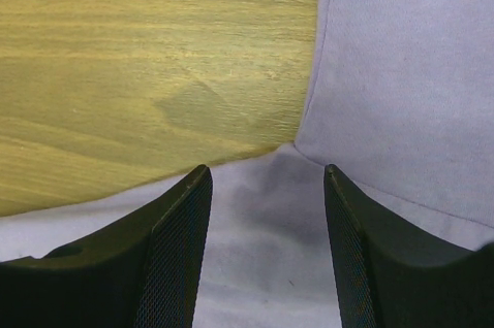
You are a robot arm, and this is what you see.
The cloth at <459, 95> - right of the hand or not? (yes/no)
yes
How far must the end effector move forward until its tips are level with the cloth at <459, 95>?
Roughly 0.028 m.
